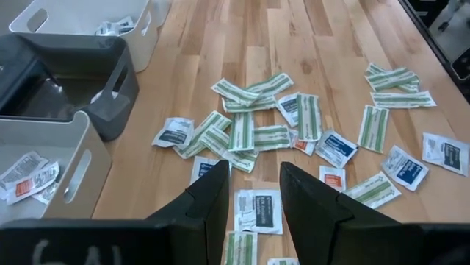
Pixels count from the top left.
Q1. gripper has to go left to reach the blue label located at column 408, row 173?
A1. No

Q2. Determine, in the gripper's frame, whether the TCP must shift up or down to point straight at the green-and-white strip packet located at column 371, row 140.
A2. Down

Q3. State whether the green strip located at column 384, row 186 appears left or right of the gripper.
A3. Right

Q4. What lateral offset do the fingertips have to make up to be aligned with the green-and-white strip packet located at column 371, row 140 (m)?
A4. Right: 0.182 m

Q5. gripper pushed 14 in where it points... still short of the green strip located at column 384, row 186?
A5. No

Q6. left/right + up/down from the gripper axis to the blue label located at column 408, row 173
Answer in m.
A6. Right: 0.216 m / down: 0.099 m

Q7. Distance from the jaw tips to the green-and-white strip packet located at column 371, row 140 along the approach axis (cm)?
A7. Approximately 22.0 cm

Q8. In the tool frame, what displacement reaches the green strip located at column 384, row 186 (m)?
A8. Right: 0.177 m / down: 0.109 m / forward: 0.164 m

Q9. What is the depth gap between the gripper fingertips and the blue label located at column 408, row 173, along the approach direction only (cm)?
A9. Approximately 17.8 cm

